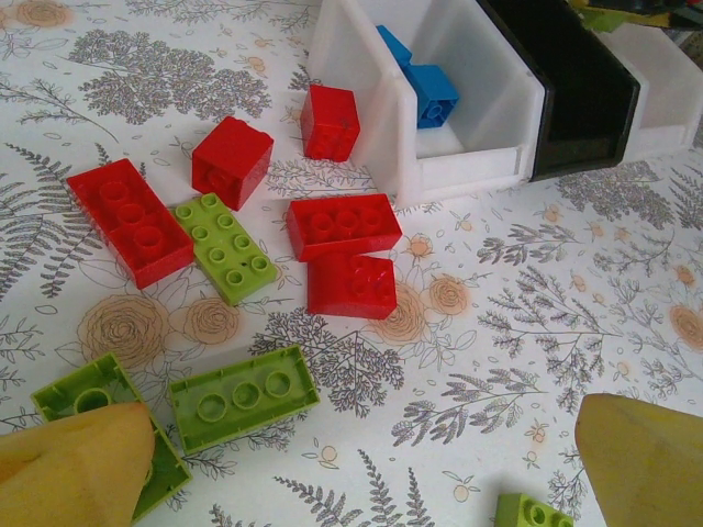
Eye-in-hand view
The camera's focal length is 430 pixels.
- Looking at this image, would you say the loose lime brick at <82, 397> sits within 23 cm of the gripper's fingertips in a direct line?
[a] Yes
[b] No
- a
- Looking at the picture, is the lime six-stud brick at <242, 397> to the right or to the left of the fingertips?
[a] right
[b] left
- b
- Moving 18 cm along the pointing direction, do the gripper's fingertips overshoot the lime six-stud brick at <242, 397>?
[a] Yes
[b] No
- a
